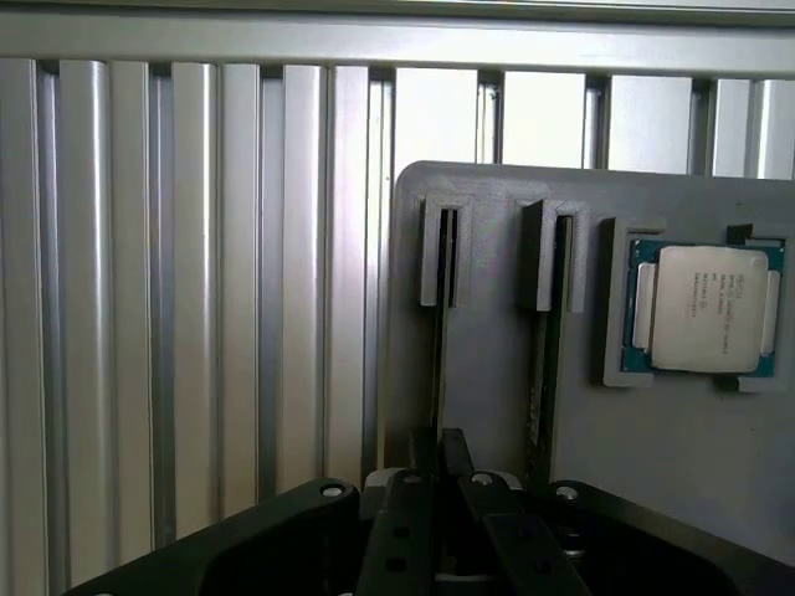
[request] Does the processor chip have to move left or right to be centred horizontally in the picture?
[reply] left
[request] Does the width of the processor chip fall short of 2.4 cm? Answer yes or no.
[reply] no
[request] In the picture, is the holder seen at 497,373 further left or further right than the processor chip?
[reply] left
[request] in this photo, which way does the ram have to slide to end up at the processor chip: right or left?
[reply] right
